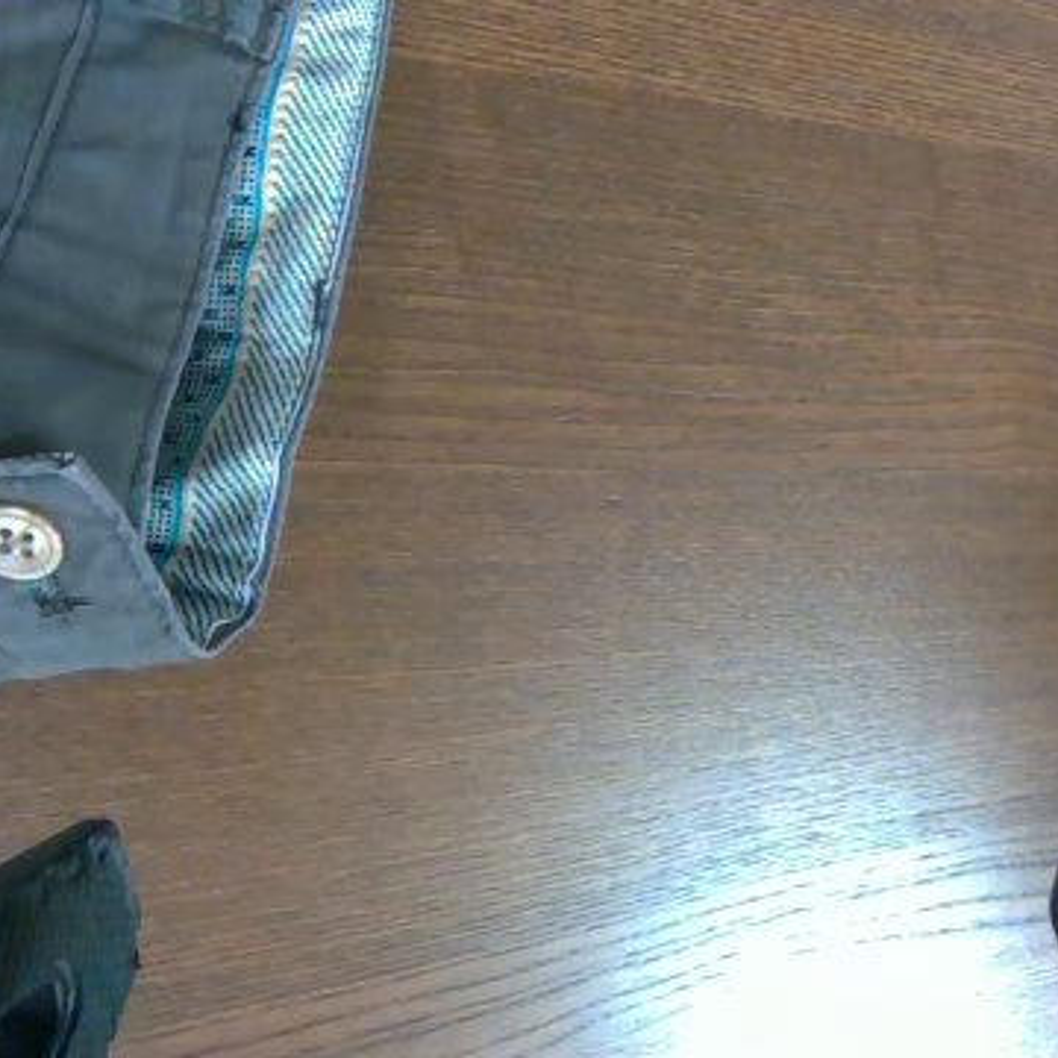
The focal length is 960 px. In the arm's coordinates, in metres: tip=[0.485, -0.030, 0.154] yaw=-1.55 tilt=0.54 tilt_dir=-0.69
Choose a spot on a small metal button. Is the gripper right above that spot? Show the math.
Small metal button: at (16, 539)
Spot straight below the gripper: (367, 626)
Gap right in the image ~ -0.068 m
Gap up in the image ~ 0.027 m
Image right, in the arm's axes = (cos(yaw), sin(yaw)) = (cos(-1.55), sin(-1.55)) = (0.021, -1.000)
Image up, in the arm's axes = (-sin(yaw), cos(yaw)) = (1.000, 0.021)
Move = gap right * image right + gap up * image up = -0.068 * (0.021, -1.000) + 0.027 * (1.000, 0.021) = (0.026, 0.069) m
Target = tip + move = (0.485, -0.030) + (0.026, 0.069) = (0.511, 0.039) m
Length of the move = sqrt(0.026**2 + 0.069**2) = 0.074 m
Lined up (within 0.02 m)? 0.074 >= 0.02, so no
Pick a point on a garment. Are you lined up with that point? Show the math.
Garment: at (7, 195)
Spot straight below the gripper: (367, 626)
Gap right in the image ~ -0.073 m
Gap up in the image ~ 0.093 m
Image right, in the arm's axes = (cos(yaw), sin(yaw)) = (cos(-1.55), sin(-1.55)) = (0.021, -1.000)
Image up, in the arm's axes = (-sin(yaw), cos(yaw)) = (1.000, 0.021)
Move = gap right * image right + gap up * image up = -0.073 * (0.021, -1.000) + 0.093 * (1.000, 0.021) = (0.091, 0.075) m
Target = tip + move = (0.485, -0.030) + (0.091, 0.075) = (0.576, 0.045) m
Length of the move = sqrt(0.091**2 + 0.075**2) = 0.118 m
Lined up (within 0.02 m)? 0.118 >= 0.02, so no
